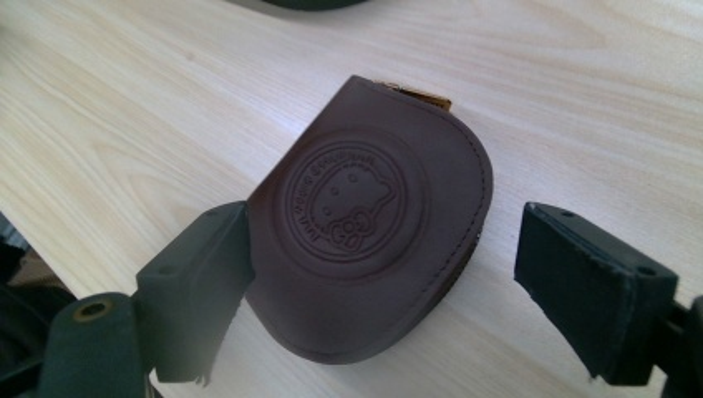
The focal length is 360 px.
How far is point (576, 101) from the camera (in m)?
0.15
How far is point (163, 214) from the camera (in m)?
0.20
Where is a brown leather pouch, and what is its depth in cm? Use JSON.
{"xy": [370, 203], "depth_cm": 14.0}
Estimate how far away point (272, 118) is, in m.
0.19
